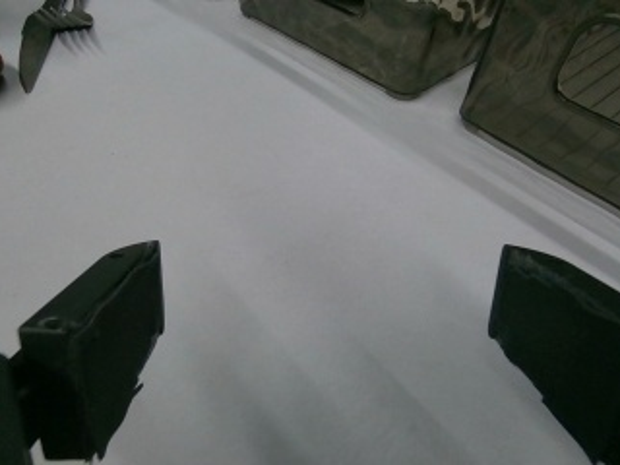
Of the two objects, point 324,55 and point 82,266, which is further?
point 324,55

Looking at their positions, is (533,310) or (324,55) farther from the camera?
(324,55)

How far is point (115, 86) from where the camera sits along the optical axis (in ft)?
0.751

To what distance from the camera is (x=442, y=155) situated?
194 millimetres

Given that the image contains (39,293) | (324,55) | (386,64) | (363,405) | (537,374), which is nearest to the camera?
(537,374)

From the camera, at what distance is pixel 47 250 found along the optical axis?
156 mm

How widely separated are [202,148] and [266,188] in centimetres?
4.2

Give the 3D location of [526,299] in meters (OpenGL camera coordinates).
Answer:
(0.044, -0.014, -0.089)

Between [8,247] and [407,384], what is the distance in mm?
156

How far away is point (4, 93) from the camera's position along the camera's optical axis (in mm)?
223

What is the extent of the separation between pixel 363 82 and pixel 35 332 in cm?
21.0

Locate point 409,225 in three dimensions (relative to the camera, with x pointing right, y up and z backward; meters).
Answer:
(0.039, 0.003, -0.167)

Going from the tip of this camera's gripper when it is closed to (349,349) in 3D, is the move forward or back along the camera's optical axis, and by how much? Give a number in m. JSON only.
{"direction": "forward", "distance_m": 0.022}

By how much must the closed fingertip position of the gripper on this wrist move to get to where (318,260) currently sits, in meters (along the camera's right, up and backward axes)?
(0.001, -0.002, -0.044)

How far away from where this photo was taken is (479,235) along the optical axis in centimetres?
16.5

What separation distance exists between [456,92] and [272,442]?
19.3 cm

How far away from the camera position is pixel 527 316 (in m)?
0.088

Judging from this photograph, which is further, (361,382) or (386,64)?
(386,64)

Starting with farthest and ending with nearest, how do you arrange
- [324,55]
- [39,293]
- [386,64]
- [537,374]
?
[324,55], [386,64], [39,293], [537,374]

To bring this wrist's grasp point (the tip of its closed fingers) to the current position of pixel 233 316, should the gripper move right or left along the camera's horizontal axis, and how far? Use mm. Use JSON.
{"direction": "left", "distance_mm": 28}

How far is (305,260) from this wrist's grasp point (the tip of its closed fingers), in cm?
4.4

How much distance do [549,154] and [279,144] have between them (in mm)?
115

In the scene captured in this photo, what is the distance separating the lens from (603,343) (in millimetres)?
69

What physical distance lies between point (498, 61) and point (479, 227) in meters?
0.070

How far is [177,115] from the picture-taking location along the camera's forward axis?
8.35 inches

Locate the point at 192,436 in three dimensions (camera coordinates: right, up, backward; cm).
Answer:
(-3.3, -5.8, -11.7)

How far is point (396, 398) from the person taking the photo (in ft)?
0.411
